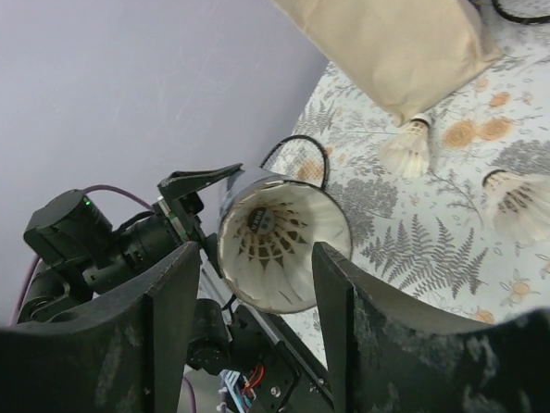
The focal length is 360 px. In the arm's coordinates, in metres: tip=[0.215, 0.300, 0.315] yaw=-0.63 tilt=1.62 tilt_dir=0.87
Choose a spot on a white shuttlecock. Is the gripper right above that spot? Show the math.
White shuttlecock: at (405, 157)
Going straight down, the gripper lands: right of the image
Offset right in the image ≈ -0.008 m
Offset up in the image ≈ 0.267 m
Image right, in the arm's axes = (cos(yaw), sin(yaw)) = (cos(-0.63), sin(-0.63)) = (0.808, -0.589)
Image up, in the arm's axes = (-sin(yaw), cos(yaw)) = (0.589, 0.808)
Move = offset right * image right + offset up * image up = -0.008 * (0.808, -0.589) + 0.267 * (0.589, 0.808) = (0.151, 0.220) m
Goal = tip + move = (0.215, 0.300) + (0.151, 0.220) = (0.366, 0.520) m
Length of the move = sqrt(0.151^2 + 0.220^2) = 0.267 m
Lined up (within 0.02 m)? 0.267 >= 0.02, so no
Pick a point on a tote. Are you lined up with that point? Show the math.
Tote: at (408, 40)
Going straight down, the gripper lands: right of the image
Offset right in the image ≈ 0.079 m (as if seen from straight overhead; perspective puts the point's pixel left of the landing spot)
Offset up in the image ≈ 0.364 m
Image right, in the arm's axes = (cos(yaw), sin(yaw)) = (cos(-0.63), sin(-0.63)) = (0.808, -0.589)
Image up, in the arm's axes = (-sin(yaw), cos(yaw)) = (0.589, 0.808)
Move = offset right * image right + offset up * image up = 0.079 * (0.808, -0.589) + 0.364 * (0.589, 0.808) = (0.278, 0.248) m
Goal = tip + move = (0.215, 0.300) + (0.278, 0.248) = (0.493, 0.548) m
Length of the move = sqrt(0.278^2 + 0.248^2) = 0.373 m
Lined up (within 0.02 m)? 0.373 >= 0.02, so no
